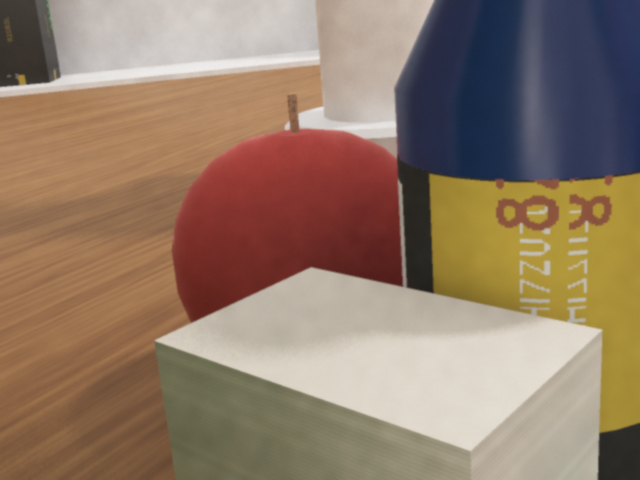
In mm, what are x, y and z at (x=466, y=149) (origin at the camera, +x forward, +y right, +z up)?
(126, 23, 14)

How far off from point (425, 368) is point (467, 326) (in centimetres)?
1.5

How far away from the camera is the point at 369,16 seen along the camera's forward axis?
399 mm

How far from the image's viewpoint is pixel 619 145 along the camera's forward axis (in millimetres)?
120

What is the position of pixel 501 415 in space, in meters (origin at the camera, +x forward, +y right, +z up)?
(0.095, 0.022, -0.021)

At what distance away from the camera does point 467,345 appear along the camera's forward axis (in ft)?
0.374

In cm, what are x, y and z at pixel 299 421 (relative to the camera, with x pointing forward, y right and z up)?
(10.7, -0.3, -2.4)

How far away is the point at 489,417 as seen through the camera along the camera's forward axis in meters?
0.095

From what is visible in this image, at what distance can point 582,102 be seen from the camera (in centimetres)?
11.8

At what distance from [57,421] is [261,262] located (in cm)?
7.5

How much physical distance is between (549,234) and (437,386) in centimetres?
3.6

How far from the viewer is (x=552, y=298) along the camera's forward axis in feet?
0.419

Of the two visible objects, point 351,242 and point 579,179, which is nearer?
point 579,179

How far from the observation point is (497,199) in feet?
0.412

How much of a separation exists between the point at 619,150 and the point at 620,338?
0.031 meters

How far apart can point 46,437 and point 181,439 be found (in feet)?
0.305

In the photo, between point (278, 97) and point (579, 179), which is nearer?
point (579, 179)

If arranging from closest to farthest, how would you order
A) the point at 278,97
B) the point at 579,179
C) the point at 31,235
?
the point at 579,179 → the point at 31,235 → the point at 278,97

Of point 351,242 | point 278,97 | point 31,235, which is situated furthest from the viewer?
point 278,97

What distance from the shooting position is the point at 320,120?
434 millimetres

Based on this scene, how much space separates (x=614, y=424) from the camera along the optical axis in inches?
5.31

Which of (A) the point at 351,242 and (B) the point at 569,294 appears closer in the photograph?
(B) the point at 569,294

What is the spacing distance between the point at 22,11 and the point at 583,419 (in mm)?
1089
